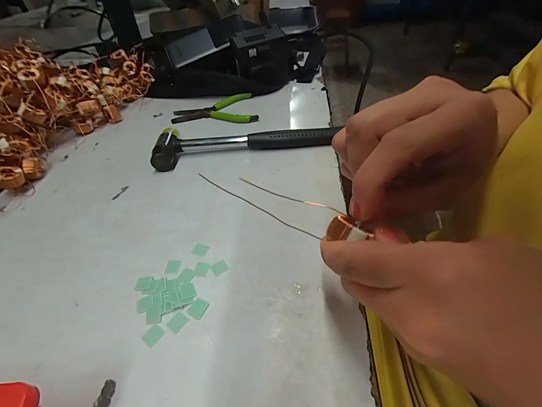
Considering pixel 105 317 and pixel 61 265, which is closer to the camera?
pixel 105 317

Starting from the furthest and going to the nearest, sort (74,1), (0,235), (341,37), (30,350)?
(341,37), (74,1), (0,235), (30,350)

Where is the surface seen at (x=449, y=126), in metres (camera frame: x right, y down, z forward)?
(0.080, -0.035, 0.124)

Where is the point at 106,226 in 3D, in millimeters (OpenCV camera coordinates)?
(-148, 21, 249)

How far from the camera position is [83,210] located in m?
0.268

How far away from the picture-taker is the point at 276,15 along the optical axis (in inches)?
28.95

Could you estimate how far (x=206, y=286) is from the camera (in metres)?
0.198

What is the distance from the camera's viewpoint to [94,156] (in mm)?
331

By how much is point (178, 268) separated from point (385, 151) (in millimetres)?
166

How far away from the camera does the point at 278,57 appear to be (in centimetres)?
39.3

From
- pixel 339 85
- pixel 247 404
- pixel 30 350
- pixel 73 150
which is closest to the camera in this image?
pixel 247 404

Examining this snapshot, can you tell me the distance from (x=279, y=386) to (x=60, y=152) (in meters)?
0.365

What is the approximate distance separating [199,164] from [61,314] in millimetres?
182

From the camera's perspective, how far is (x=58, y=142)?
0.358m

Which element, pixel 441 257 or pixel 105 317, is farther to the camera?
pixel 105 317

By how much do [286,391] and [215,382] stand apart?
40mm

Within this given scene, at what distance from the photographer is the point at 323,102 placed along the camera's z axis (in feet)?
1.313

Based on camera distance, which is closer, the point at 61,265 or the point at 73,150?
the point at 61,265

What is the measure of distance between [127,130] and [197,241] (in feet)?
0.794

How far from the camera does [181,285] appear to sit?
0.649ft

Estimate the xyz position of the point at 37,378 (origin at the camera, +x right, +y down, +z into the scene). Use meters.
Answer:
(-0.138, 0.103, 0.163)

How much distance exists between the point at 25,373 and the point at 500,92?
1.524 feet

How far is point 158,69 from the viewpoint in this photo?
0.462 metres
